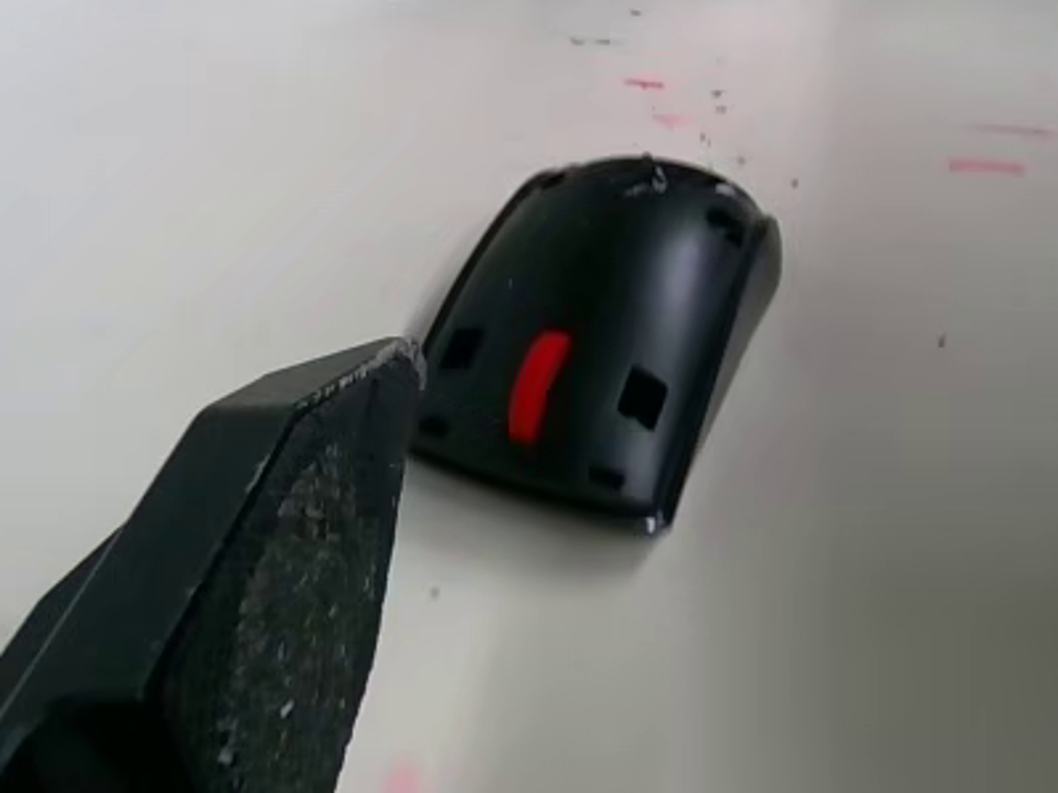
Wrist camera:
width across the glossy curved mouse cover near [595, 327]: 6 centimeters.
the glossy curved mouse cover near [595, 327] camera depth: 20 centimeters.
